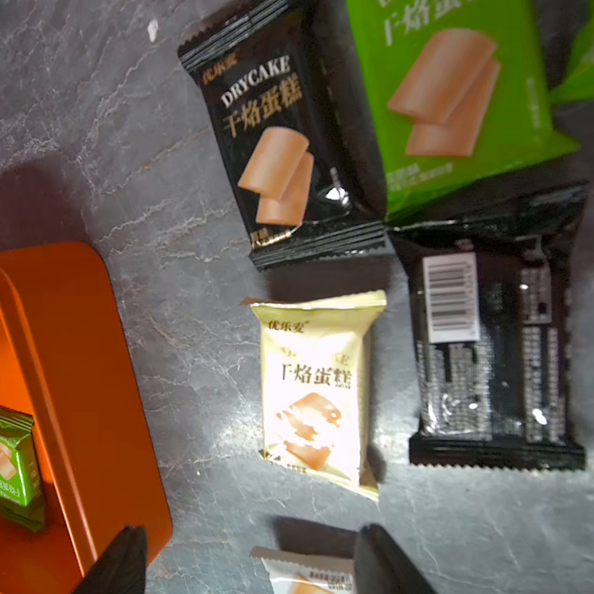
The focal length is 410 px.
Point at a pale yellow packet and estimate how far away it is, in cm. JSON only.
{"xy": [315, 348], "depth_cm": 15.7}
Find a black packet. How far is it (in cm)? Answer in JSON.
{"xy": [487, 263], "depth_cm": 12.4}
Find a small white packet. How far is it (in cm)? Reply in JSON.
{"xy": [315, 583], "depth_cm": 18.9}
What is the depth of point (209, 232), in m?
0.183
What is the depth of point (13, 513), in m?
0.303
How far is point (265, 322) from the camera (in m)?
0.165
